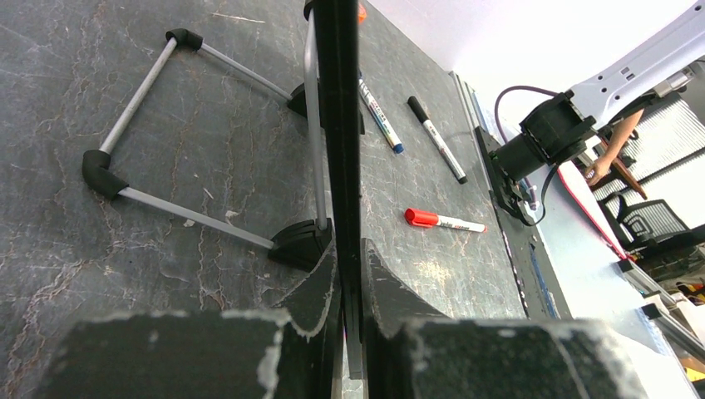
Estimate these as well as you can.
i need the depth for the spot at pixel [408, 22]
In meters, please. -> 0.713 meters
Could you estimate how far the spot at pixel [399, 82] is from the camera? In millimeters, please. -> 529 millimeters
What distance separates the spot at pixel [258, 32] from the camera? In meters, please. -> 0.344 meters
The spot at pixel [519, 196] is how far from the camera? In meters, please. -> 0.566 meters
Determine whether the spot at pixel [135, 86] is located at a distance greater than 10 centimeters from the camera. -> yes
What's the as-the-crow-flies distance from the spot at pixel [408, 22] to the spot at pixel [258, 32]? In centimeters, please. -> 46.0 centimeters
